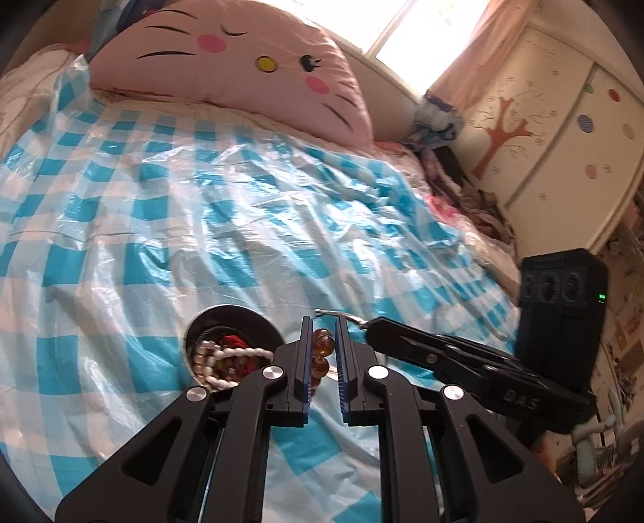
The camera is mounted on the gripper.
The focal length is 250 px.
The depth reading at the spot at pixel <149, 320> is 191 mm.
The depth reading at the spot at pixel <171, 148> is 415 mm.
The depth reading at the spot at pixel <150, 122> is 436 mm.
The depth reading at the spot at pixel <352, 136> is 856 mm.
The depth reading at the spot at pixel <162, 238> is 256 mm.
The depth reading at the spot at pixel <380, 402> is 67 mm.
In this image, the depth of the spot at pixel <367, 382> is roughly 74 mm.
